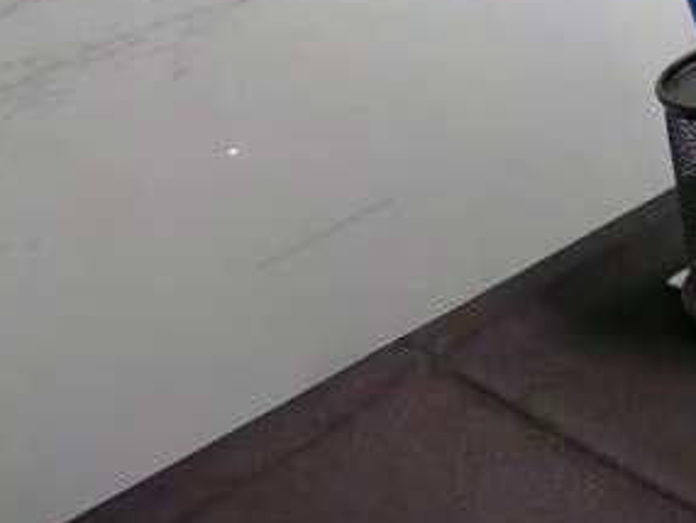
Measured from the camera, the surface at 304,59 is 70.6 centimetres away.
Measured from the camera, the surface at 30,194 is 64.6 centimetres away.
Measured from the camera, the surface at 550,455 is 36.9 centimetres away.
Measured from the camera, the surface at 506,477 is 36.6 centimetres away.
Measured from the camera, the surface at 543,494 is 35.2 centimetres away.
